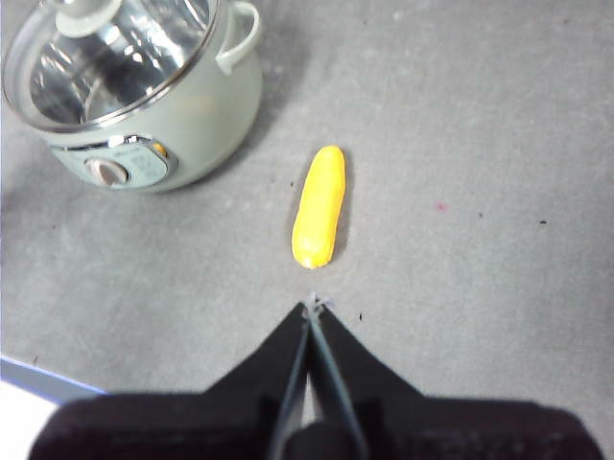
* **depth of the yellow corn (millimetres):** 408
* **required lateral move for the pot handle:** left
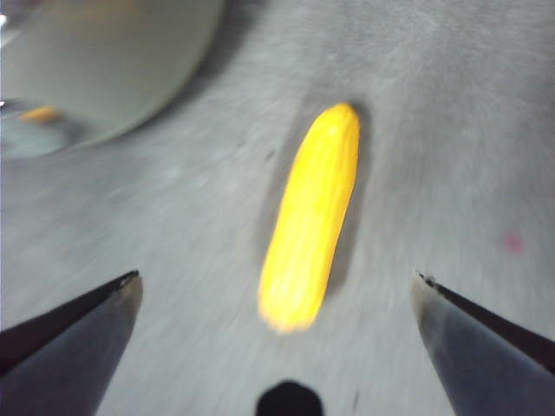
* **depth of the yellow-orange corn at pixel (315, 201) (millimetres):** 231
* **required lateral move for the yellow-orange corn at pixel (315, 201):** right
